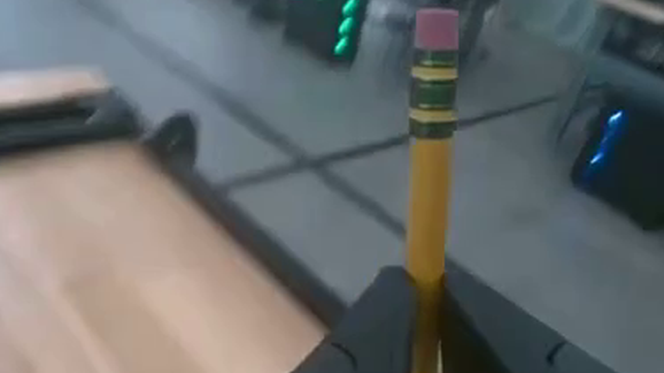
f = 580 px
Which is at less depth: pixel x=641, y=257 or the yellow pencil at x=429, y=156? The yellow pencil at x=429, y=156
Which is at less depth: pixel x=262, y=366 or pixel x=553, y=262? Pixel x=262, y=366
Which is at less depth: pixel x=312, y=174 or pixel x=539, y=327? Pixel x=539, y=327
